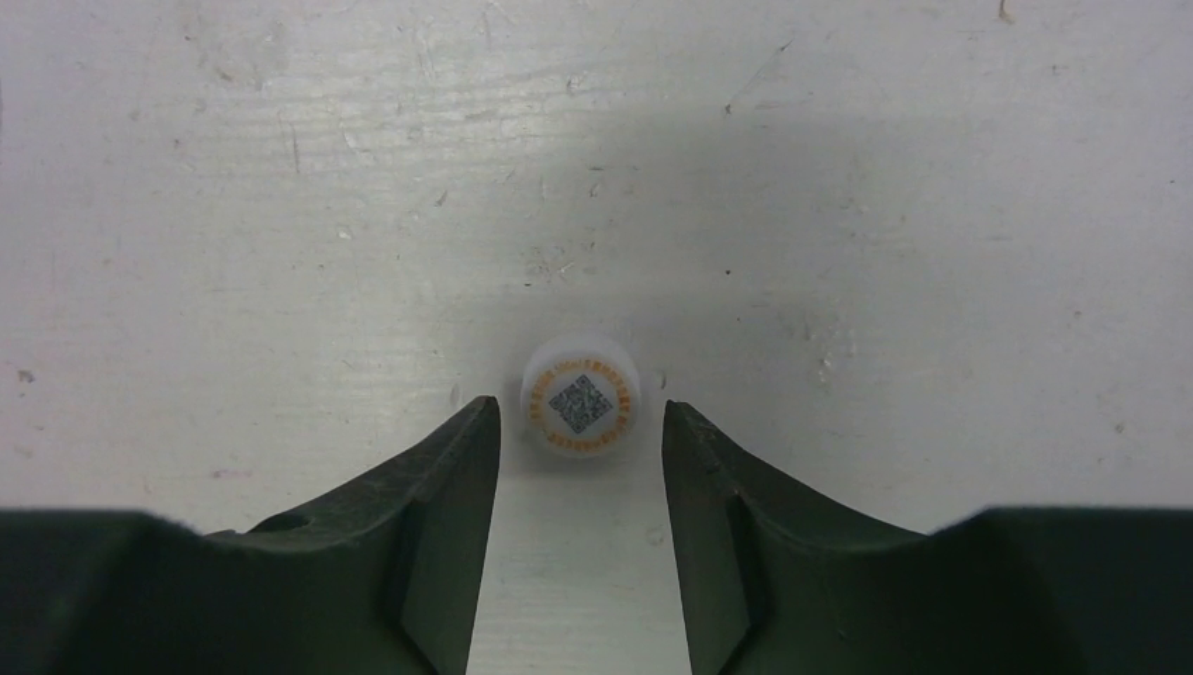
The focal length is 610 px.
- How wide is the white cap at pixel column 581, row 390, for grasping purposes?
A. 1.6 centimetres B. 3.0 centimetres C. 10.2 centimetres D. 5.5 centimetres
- B
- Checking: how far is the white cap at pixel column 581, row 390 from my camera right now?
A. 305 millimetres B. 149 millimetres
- B
